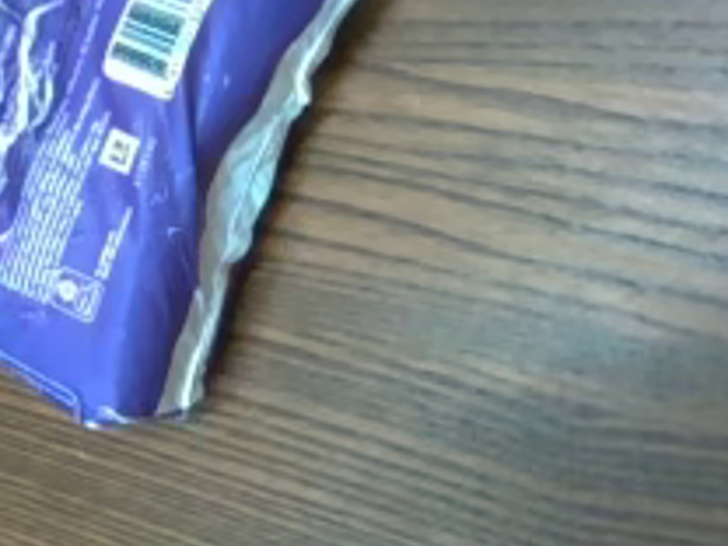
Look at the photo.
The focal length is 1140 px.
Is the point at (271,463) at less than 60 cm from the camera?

Yes

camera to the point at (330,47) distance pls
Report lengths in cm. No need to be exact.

Approx. 30 cm

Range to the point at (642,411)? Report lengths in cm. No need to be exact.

Approx. 28 cm

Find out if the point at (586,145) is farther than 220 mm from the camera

Yes

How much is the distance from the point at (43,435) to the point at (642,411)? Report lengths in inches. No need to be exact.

Approx. 6 in

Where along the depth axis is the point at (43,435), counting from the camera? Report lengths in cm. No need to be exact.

Approx. 32 cm

